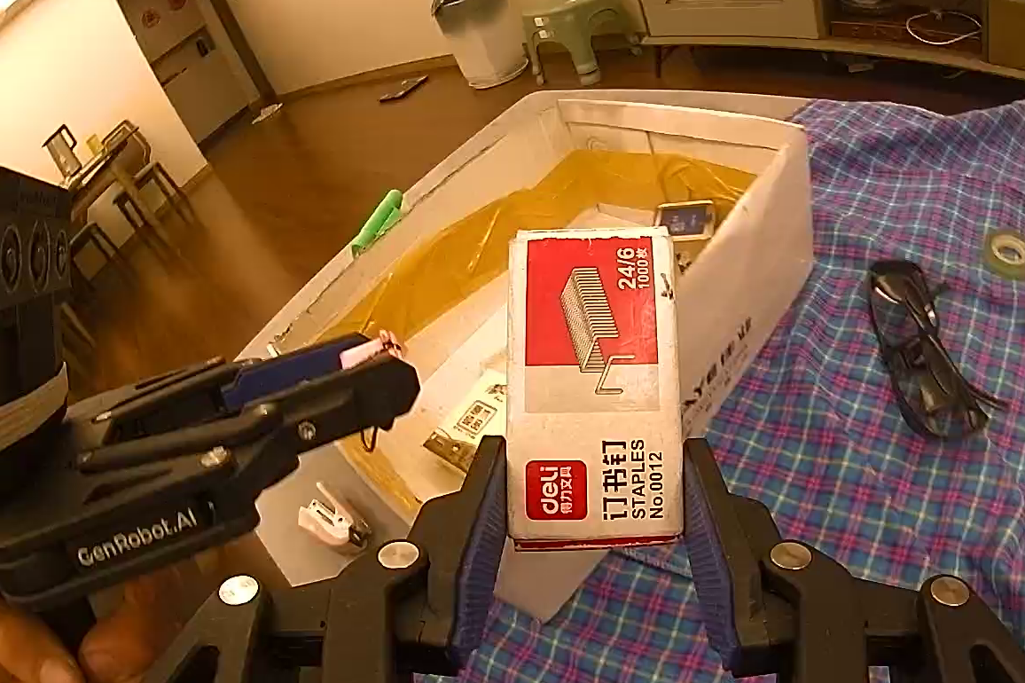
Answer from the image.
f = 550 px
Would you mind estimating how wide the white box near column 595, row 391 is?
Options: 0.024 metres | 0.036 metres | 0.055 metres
0.036 metres
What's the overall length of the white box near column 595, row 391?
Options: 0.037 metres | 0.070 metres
0.070 metres
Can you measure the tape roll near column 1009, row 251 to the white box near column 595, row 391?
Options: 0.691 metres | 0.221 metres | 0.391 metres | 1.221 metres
0.391 metres
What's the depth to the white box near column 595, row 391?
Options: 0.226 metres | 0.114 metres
0.114 metres
